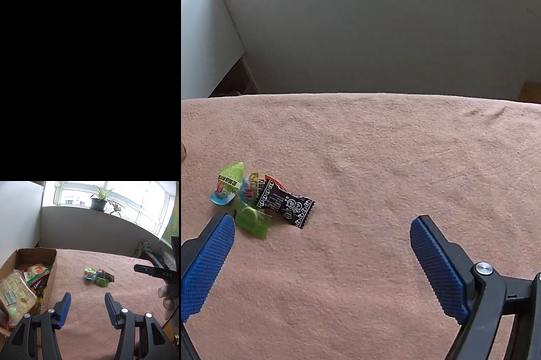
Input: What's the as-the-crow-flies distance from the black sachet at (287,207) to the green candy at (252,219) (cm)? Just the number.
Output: 3.6
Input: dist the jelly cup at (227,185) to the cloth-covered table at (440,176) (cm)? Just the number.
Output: 20.8
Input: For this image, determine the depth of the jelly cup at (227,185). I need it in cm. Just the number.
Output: 22.2
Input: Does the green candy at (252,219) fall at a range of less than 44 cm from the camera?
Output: yes
